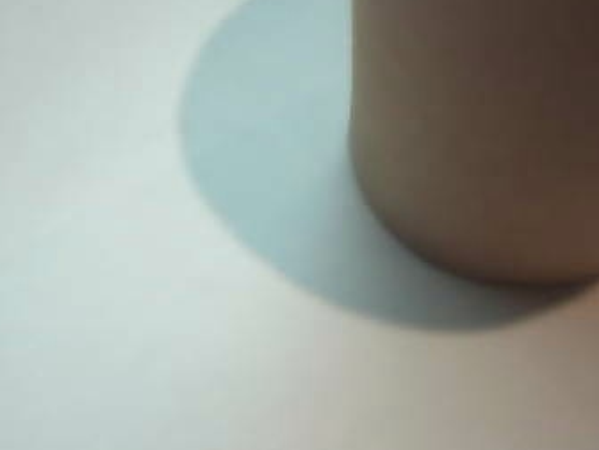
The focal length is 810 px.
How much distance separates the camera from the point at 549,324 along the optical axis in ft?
0.410

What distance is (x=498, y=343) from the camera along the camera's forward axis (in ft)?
0.403

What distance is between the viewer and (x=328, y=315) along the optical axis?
0.124 meters

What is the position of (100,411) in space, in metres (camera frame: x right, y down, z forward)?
(-0.029, 0.027, 0.115)

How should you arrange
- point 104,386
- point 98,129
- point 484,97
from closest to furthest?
1. point 484,97
2. point 104,386
3. point 98,129

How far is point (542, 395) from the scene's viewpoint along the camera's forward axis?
0.391 ft

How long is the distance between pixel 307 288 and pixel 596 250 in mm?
41

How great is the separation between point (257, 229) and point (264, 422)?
32mm

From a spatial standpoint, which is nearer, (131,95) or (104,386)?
(104,386)

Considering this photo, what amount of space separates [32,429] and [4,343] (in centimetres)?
1.4

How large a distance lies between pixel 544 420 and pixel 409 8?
64mm

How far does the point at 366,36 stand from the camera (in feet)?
0.331

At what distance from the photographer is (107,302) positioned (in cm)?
12.3

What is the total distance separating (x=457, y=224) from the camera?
0.114m

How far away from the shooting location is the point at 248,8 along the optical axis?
0.153 meters

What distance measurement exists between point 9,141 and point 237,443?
0.213 ft

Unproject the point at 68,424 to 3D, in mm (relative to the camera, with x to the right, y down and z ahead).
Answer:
(-33, 29, 113)

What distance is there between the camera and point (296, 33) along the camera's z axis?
0.150 m

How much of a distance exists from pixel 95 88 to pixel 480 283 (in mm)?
74

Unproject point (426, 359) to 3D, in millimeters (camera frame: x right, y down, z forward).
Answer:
(19, 20, 121)

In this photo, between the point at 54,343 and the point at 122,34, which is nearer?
the point at 54,343

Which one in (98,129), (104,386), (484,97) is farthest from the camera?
(98,129)
